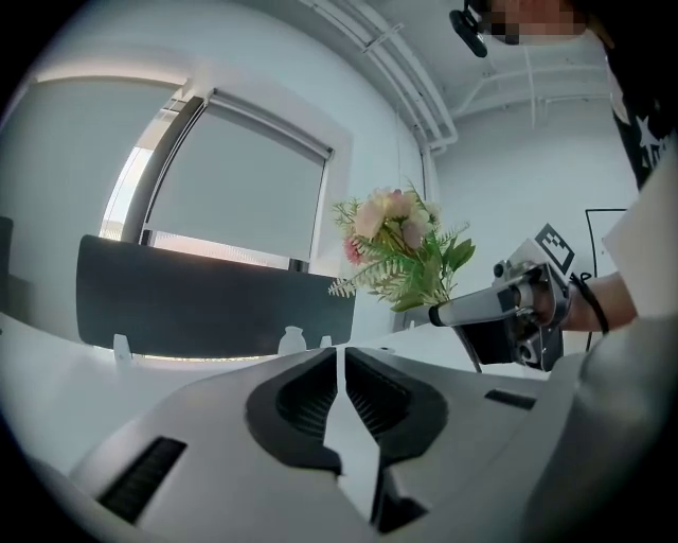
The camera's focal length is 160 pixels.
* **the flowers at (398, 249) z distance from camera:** 0.152 m
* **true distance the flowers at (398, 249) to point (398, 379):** 0.118 m
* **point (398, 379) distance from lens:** 0.063 m
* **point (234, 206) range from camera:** 0.538 m
